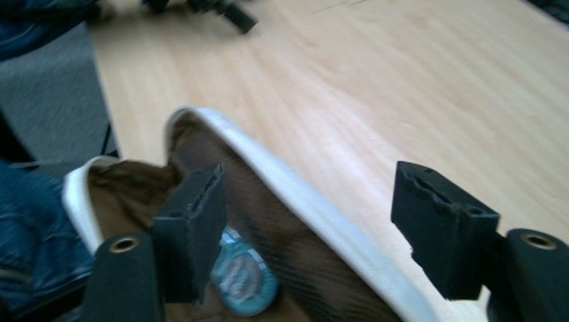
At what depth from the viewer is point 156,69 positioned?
0.347m

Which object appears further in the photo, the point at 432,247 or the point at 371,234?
the point at 371,234

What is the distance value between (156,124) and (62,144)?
1.041m

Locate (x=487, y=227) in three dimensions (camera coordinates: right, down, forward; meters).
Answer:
(0.047, 0.015, 0.066)

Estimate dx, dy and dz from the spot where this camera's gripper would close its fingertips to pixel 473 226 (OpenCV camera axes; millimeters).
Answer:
(34, 8, -46)

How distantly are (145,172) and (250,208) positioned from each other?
0.087 m

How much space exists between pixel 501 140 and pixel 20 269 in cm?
43.7

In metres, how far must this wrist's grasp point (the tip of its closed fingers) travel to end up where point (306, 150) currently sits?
0.181

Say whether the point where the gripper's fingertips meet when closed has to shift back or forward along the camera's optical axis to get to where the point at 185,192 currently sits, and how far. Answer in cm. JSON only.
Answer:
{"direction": "back", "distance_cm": 3.3}

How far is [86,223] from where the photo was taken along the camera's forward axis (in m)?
0.142

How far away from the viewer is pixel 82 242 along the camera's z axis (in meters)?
0.247

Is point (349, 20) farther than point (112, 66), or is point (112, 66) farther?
point (349, 20)

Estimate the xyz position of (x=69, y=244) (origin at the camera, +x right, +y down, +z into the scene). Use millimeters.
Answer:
(-181, 71, 244)

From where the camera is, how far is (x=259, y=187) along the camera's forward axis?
17.1cm

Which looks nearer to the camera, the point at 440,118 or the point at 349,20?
the point at 440,118

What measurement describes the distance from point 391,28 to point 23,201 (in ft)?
1.477

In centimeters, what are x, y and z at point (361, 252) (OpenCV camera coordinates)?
(3.8, 4.5, 14.2)

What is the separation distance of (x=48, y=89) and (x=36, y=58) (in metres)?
0.229

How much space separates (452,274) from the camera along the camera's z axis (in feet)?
0.232

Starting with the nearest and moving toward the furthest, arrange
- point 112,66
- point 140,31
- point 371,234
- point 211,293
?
point 211,293 → point 371,234 → point 112,66 → point 140,31

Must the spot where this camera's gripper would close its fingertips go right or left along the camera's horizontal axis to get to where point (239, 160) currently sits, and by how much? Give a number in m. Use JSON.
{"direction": "left", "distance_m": 0.036}

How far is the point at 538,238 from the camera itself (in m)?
0.064

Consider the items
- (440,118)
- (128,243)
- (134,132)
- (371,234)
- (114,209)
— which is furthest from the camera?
(440,118)

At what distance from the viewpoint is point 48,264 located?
0.227m

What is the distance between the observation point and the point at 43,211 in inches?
9.74

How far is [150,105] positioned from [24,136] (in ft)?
3.743

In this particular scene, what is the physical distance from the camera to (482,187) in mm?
276
